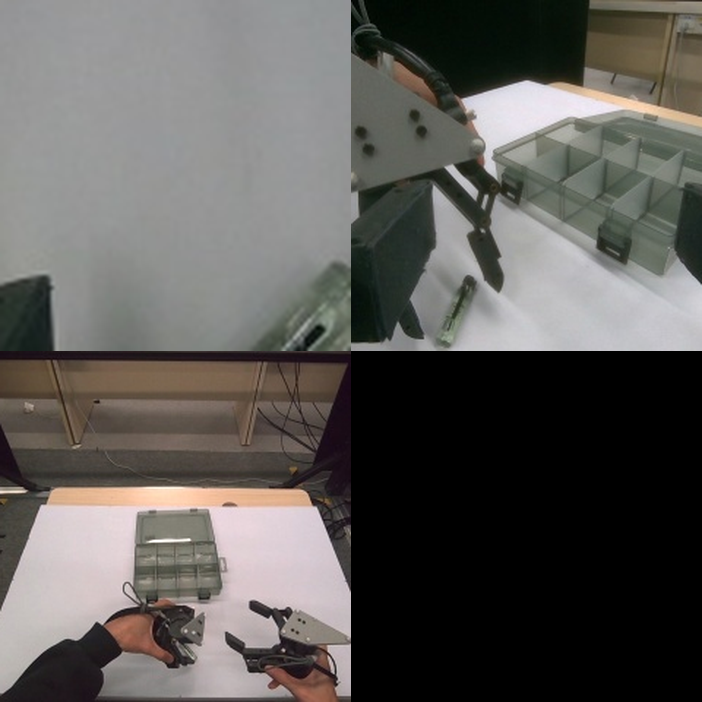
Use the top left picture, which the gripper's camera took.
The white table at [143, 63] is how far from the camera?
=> 5.1 in.
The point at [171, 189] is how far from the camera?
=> 4.9 in.
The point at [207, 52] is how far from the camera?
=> 5.1 in.
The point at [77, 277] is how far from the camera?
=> 4.8 in.
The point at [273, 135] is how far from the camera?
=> 4.9 in.
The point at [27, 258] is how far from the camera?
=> 4.8 in.
